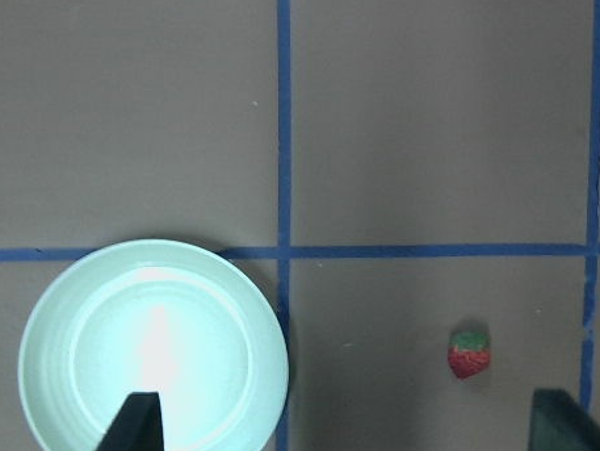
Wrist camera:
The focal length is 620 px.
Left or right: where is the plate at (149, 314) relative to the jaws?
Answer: left
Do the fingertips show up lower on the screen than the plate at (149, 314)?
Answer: yes
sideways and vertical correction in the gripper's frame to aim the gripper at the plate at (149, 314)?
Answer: left: 13.3 cm and down: 6.8 cm
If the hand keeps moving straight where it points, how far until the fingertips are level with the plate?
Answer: 29.5 cm
